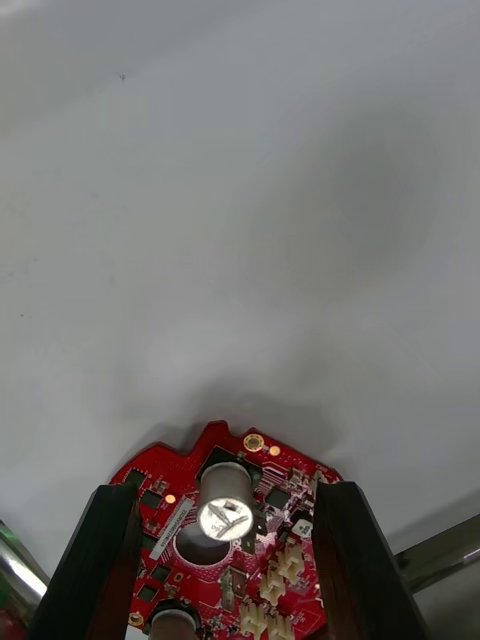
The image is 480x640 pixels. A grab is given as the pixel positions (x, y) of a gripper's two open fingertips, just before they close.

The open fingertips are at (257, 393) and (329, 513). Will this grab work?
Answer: No

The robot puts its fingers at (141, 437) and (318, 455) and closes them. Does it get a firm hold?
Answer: No

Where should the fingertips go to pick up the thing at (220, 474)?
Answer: [[165, 482], [291, 490]]

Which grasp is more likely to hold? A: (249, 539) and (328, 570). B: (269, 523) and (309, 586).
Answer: A

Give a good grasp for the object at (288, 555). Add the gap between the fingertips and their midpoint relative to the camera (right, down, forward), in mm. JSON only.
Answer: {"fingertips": [[242, 549], [320, 584]], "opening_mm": 29, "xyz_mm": [17, 84, 127]}

